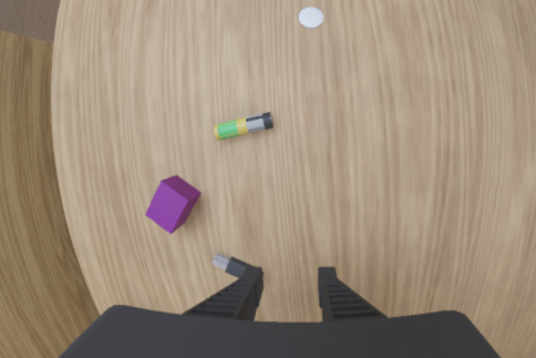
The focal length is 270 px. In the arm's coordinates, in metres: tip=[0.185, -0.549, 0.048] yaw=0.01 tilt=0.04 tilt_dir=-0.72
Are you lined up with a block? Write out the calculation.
Block: at (172, 203)
Spot straight below the gripper: (292, 225)
Gap right in the picture ≈ -0.101 m
Gap up in the picture ≈ 0.031 m
Picture right, in the arm's axes = (cos(yaw), sin(yaw)) = (cos(0.01), sin(0.01)) = (1.000, 0.010)
Picture up, in the arm's axes = (-sin(yaw), cos(yaw)) = (-0.010, 1.000)
Move = gap right * picture right + gap up * picture up = -0.101 * (1.000, 0.010) + 0.031 * (-0.010, 1.000) = (-0.101, 0.030) m
New position = tip + move = (0.185, -0.549) + (-0.101, 0.030) = (0.084, -0.519) m
Length of the move = sqrt((-0.101)^2 + 0.030^2) = 0.105 m
Lined up (within 0.02 m)? 0.105 >= 0.02, so no
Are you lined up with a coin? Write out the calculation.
Coin: at (310, 18)
Spot straight below the gripper: (292, 225)
Gap right in the picture ≈ 0.018 m
Gap up in the picture ≈ 0.192 m
Picture right, in the arm's axes = (cos(yaw), sin(yaw)) = (cos(0.01), sin(0.01)) = (1.000, 0.010)
Picture up, in the arm's axes = (-sin(yaw), cos(yaw)) = (-0.010, 1.000)
Move = gap right * picture right + gap up * picture up = 0.018 * (1.000, 0.010) + 0.192 * (-0.010, 1.000) = (0.016, 0.192) m
New position = tip + move = (0.185, -0.549) + (0.016, 0.192) = (0.201, -0.357) m
Length of the move = sqrt(0.016^2 + 0.192^2) = 0.193 m
Lined up (within 0.02 m)? 0.193 >= 0.02, so no
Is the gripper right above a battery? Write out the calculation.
Battery: at (244, 125)
Spot straight below the gripper: (292, 225)
Gap right in the picture ≈ -0.039 m
Gap up in the picture ≈ 0.091 m
Picture right, in the arm's axes = (cos(yaw), sin(yaw)) = (cos(0.01), sin(0.01)) = (1.000, 0.010)
Picture up, in the arm's axes = (-sin(yaw), cos(yaw)) = (-0.010, 1.000)
Move = gap right * picture right + gap up * picture up = -0.039 * (1.000, 0.010) + 0.091 * (-0.010, 1.000) = (-0.040, 0.091) m
New position = tip + move = (0.185, -0.549) + (-0.040, 0.091) = (0.145, -0.458) m
Length of the move = sqrt((-0.040)^2 + 0.091^2) = 0.099 m
Lined up (within 0.02 m)? 0.099 >= 0.02, so no
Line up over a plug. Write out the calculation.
Plug: at (230, 265)
Spot straight below the gripper: (292, 225)
Gap right in the picture ≈ -0.060 m
Gap up in the picture ≈ -0.036 m
Picture right, in the arm's axes = (cos(yaw), sin(yaw)) = (cos(0.01), sin(0.01)) = (1.000, 0.010)
Picture up, in the arm's axes = (-sin(yaw), cos(yaw)) = (-0.010, 1.000)
Move = gap right * picture right + gap up * picture up = -0.060 * (1.000, 0.010) + (-0.036) * (-0.010, 1.000) = (-0.060, -0.037) m
New position = tip + move = (0.185, -0.549) + (-0.060, -0.037) = (0.125, -0.586) m
Length of the move = sqrt((-0.060)^2 + (-0.037)^2) = 0.070 m
Lined up to begin with (within 0.02 m)? 0.070 >= 0.02, so no
